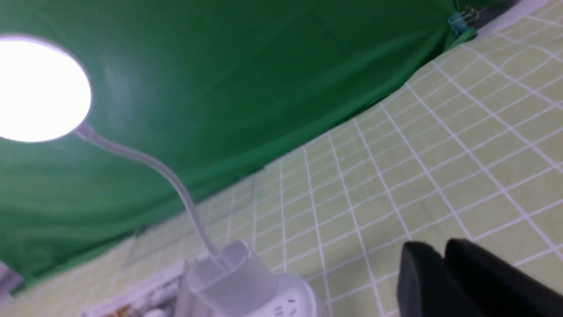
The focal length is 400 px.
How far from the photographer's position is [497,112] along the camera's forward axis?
1.562 feet

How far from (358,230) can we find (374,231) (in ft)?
0.068

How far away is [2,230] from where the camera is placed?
822mm

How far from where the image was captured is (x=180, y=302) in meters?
0.468

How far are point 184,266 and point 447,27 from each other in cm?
53.4

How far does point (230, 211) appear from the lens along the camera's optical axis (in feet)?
2.149

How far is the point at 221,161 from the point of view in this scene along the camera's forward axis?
71.8cm

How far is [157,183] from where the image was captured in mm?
753

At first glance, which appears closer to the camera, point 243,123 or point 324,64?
point 324,64

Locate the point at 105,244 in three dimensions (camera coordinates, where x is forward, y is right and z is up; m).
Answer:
(0.828, -0.381, -0.163)

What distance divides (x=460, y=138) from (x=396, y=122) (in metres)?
0.120

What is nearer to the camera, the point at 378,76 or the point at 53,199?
the point at 378,76

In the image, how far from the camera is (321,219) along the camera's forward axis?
0.506 m

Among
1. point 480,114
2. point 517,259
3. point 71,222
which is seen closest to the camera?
point 517,259

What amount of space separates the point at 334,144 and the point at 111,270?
45.3cm

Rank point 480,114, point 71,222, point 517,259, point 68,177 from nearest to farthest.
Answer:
1. point 517,259
2. point 480,114
3. point 68,177
4. point 71,222

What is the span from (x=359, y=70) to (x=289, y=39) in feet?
0.401

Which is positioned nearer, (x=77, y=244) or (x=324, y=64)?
(x=324, y=64)

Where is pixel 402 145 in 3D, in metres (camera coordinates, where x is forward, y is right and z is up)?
(0.533, 0.151, 0.027)

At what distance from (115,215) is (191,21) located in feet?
1.378

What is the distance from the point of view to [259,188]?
2.172 ft

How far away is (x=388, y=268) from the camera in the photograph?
0.389m

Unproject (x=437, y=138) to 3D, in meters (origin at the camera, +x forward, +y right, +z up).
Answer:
(0.503, 0.185, 0.034)
